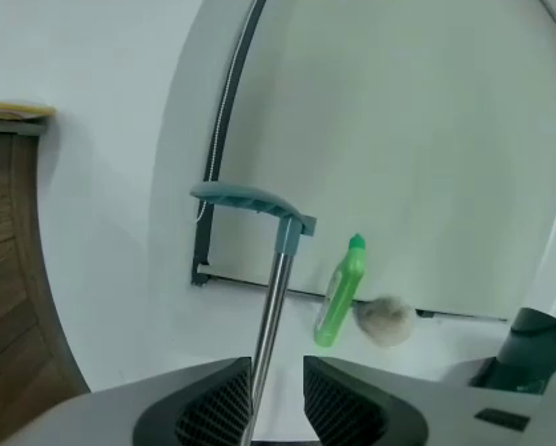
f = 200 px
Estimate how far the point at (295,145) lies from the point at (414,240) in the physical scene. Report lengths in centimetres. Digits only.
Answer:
40.2
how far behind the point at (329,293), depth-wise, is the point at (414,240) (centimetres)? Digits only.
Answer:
11.5
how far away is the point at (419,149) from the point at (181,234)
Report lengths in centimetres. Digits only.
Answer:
58.9
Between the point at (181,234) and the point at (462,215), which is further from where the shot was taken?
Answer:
point at (462,215)
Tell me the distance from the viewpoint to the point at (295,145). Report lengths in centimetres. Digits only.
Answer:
43.7
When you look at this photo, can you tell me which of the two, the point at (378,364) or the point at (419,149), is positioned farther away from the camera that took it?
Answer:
point at (419,149)
